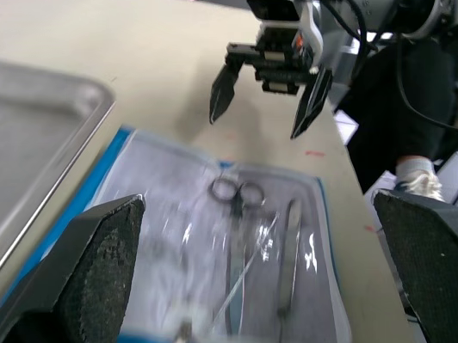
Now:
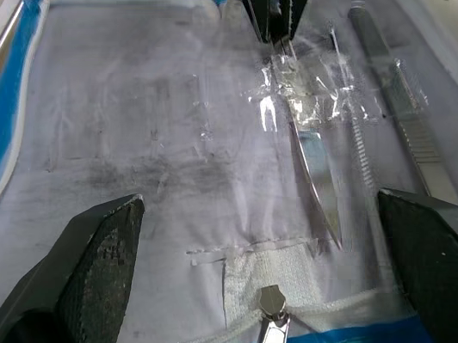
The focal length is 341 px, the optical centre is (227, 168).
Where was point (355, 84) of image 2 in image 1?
[270, 240]
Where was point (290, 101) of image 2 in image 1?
[234, 237]
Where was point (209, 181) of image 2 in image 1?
[179, 264]
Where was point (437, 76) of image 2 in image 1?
[313, 250]
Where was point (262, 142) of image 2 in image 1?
[210, 254]
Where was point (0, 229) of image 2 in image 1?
hidden
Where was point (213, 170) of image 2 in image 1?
[182, 260]
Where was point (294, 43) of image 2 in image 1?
[250, 207]
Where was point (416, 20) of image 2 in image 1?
[321, 215]
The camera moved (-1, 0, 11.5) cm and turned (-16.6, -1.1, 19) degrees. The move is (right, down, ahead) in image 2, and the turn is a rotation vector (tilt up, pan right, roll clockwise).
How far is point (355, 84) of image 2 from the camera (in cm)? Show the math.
Same point in image 1: (270, 240)
Lens distortion: small
With the camera's turn undone = (270, 240) rotated by (16.6, 1.1, -19) degrees = (281, 123)
Disparity in x = 281 − 355 = -74 px
Pixels from centre = 281 − 227 = 54 px
Depth = (focal length × move right − pixels from centre × move ahead) / disparity = (341 × (-1) − 54 × 11.5) / (-74) = (-341 − 621) / (-74) = -962 / (-74) = 13.0 cm
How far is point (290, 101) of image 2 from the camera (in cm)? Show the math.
Same point in image 1: (234, 237)
Lens distortion: small
With the camera's turn undone = (234, 237) rotated by (16.6, 1.1, -19) degrees = (246, 132)
Disparity in x = 246 − 290 = -44 px
Pixels from centre = 246 − 227 = 19 px
Depth = (focal length × move right − pixels from centre × move ahead) / disparity = (341 × (-1) − 19 × 11.5) / (-44) = (-341 − 218.5) / (-44) = -559.5 / (-44) = 12.7 cm
